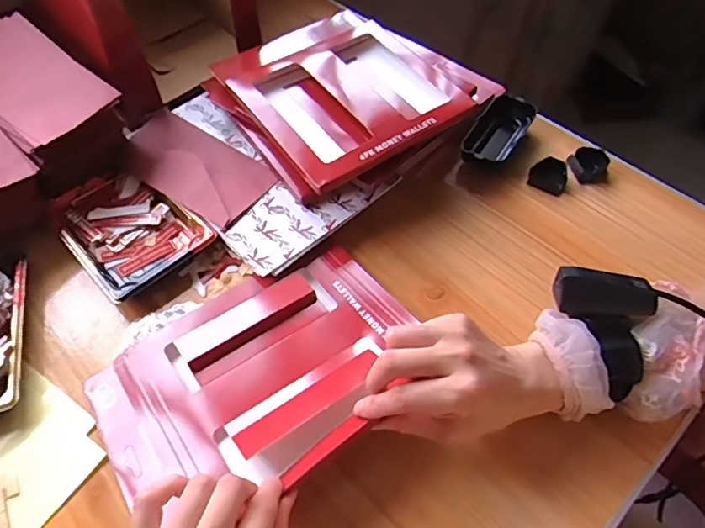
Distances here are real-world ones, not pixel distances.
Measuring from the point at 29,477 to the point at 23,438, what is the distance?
0.035m

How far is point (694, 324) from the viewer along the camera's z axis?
0.397m

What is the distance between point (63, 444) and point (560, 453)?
0.393m

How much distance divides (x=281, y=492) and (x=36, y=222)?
37.3 centimetres

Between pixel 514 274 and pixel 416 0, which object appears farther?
pixel 416 0

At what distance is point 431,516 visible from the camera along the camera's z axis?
1.274ft

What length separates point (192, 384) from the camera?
0.428 metres

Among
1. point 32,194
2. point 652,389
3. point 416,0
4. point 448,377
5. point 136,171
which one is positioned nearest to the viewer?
point 448,377

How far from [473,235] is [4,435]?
0.452 m

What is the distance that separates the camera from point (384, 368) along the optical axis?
355 mm

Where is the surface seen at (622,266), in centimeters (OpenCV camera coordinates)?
(26.4, 0.3, 51.9)

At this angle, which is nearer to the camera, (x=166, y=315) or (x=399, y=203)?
(x=166, y=315)

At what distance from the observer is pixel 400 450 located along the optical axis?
0.414 meters

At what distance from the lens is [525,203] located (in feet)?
1.852

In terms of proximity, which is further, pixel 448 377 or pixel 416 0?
pixel 416 0

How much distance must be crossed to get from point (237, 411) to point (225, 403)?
1.2 cm

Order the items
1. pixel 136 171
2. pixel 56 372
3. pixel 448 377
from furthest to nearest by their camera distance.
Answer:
1. pixel 136 171
2. pixel 56 372
3. pixel 448 377

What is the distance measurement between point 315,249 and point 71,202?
0.890 feet

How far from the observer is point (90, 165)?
0.586 m

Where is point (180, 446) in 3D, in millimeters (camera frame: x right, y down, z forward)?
(-129, 137, 399)

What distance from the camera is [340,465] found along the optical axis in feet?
1.346

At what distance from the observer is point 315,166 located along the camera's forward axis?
50.0cm

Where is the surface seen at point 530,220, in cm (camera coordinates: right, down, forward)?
(18.4, -4.5, 54.8)
